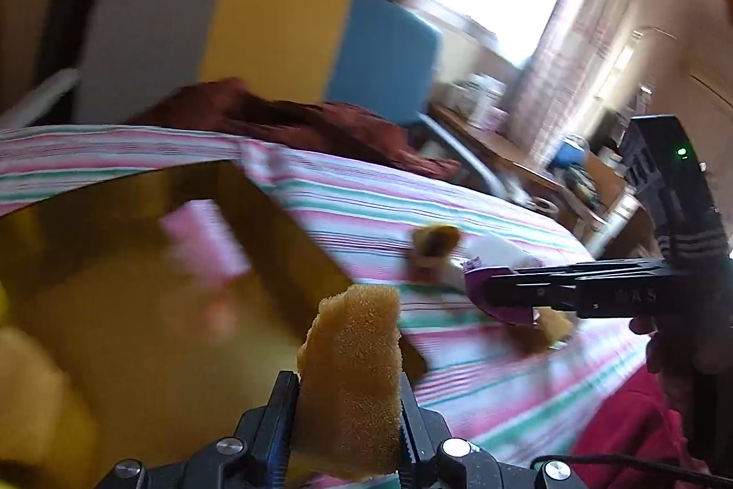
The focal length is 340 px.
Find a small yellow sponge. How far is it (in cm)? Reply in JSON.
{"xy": [346, 432], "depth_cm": 8.8}
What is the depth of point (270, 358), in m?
0.247
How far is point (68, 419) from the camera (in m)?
0.155
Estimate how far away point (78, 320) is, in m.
0.203
